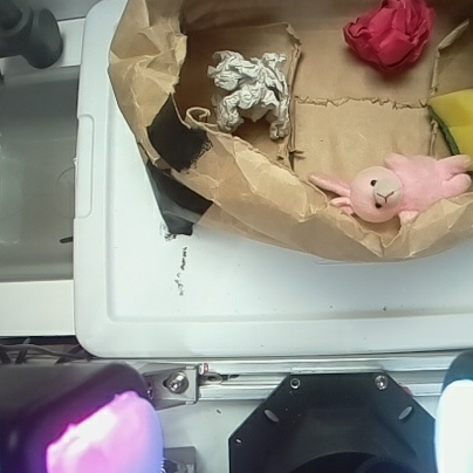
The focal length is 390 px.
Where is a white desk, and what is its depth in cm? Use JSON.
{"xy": [338, 306], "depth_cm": 28.0}
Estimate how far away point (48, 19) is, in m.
0.31
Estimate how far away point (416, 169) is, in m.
0.25
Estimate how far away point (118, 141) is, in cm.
29.9
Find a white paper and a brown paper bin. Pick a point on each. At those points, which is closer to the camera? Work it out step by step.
White paper: at (247, 89), depth ≈ 24.5 cm
Brown paper bin: at (151, 53), depth ≈ 19.7 cm
Depths: 19.7 < 24.5
Closer to the camera: brown paper bin
